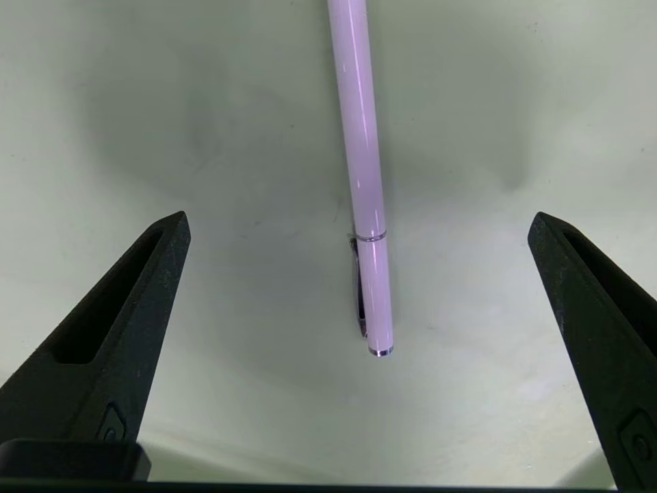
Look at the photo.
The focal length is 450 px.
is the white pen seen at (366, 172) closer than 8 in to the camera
Yes.
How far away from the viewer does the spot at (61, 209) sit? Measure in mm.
Estimated at 135 mm.
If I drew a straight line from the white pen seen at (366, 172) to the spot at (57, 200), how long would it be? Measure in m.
Close to 0.094 m.
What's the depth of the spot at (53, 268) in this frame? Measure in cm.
14.5 cm or so.
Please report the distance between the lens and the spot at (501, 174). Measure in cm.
Roughly 13.6 cm.
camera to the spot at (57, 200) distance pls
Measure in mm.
Roughly 134 mm.
